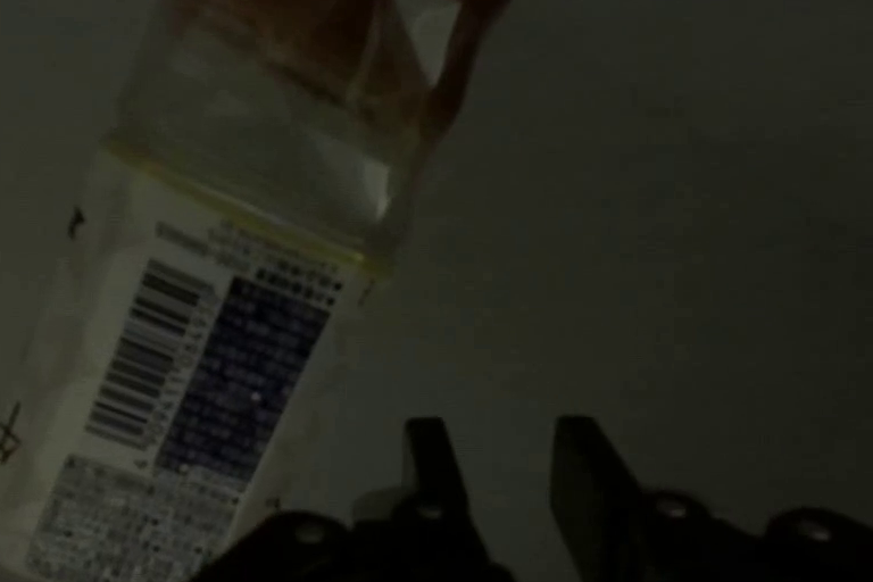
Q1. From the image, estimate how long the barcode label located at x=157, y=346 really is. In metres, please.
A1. Probably 0.03 metres.

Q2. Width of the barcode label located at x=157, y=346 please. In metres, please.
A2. That'd be about 0.01 metres.

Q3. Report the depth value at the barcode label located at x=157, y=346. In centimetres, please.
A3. I'd say 15 centimetres.

